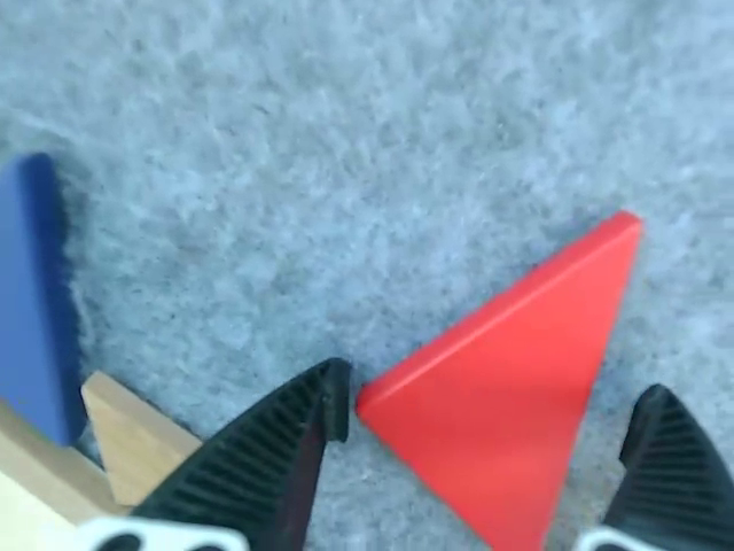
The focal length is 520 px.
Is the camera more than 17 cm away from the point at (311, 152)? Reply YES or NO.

NO

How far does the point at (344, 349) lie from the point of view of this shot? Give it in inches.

4.5 in

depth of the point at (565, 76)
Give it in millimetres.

90 mm

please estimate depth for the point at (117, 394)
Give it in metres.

0.115 m

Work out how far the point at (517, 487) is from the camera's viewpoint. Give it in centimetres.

12.0 cm

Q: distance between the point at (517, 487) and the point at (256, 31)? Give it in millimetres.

110 mm

